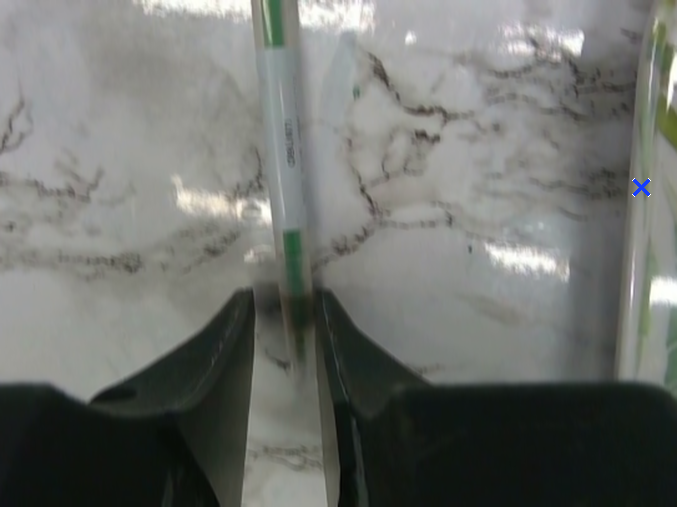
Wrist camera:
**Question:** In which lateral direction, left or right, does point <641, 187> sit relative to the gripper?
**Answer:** right

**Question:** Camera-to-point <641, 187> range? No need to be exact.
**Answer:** about 117mm

